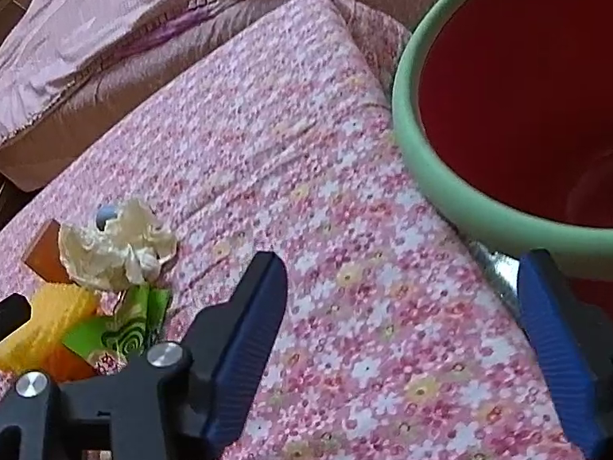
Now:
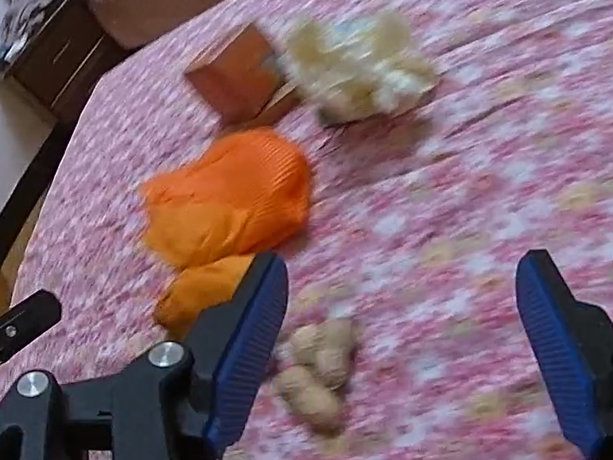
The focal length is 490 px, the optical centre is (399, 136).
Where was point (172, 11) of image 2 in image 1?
[58, 154]
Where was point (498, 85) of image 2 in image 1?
[214, 246]
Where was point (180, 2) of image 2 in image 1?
[62, 145]
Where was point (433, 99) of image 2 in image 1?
[175, 264]
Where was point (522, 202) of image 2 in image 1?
hidden
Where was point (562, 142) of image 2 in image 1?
hidden
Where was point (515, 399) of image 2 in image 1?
out of view
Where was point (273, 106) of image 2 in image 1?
hidden
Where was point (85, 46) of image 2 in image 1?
out of view
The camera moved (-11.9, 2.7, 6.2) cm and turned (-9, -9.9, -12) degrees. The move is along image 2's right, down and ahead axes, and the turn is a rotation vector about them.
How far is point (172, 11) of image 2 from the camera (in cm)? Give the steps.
Same point in image 1: (58, 154)
Lens distortion: too large to triangulate
Depth by eye ≈ 133.0 cm
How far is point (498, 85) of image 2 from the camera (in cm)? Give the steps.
Same point in image 1: (214, 246)
Lens distortion: too large to triangulate
Depth by eye ≈ 23.5 cm
